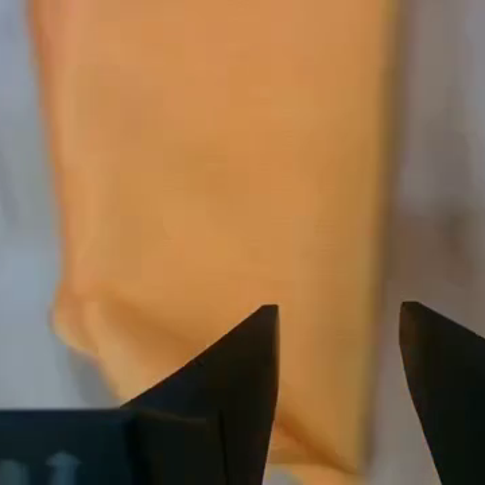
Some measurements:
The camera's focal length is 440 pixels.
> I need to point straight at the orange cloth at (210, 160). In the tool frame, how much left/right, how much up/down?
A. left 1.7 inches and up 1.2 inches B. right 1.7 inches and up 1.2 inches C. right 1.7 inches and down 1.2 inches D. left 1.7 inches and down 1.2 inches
A
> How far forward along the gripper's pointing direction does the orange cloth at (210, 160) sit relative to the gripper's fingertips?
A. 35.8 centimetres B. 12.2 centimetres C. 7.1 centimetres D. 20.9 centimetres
C
